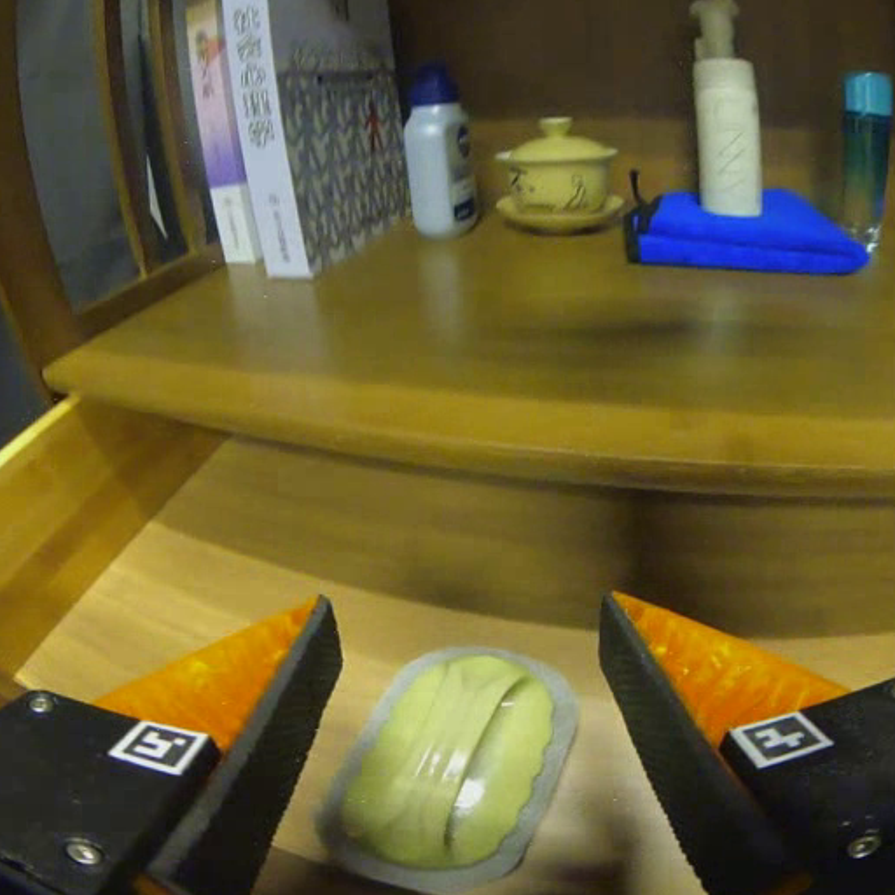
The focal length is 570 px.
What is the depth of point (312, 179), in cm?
31.5
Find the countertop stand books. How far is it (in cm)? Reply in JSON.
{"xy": [306, 109], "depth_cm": 29.7}
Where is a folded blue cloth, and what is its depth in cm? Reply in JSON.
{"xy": [743, 236], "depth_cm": 28.4}
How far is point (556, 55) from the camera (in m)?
0.390
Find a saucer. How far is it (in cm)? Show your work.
Location: (561, 222)
Edges: (502, 215), (621, 213)
Span in pixels = √((621 − 502)² + (215 − 213)²) = 119 px
True span ≈ 7.9 cm
Depth = focal length × true span ÷ span in pixels = 570 × 7.9 ÷ 119 = 37.8 cm
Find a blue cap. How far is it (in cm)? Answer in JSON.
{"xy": [432, 88], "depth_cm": 32.5}
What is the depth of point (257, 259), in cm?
37.6
